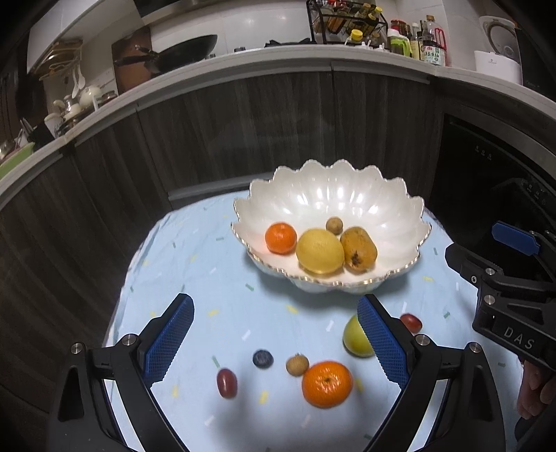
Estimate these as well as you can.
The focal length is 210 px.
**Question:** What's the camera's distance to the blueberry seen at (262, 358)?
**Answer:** About 19.5 cm.

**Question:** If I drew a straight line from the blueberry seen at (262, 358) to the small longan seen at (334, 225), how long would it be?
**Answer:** About 21.2 cm.

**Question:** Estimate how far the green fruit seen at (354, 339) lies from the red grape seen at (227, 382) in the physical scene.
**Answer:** About 13.3 cm.

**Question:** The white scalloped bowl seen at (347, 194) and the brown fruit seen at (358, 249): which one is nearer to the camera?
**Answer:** The brown fruit.

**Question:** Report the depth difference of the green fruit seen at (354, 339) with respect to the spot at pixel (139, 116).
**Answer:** About -31.0 cm.

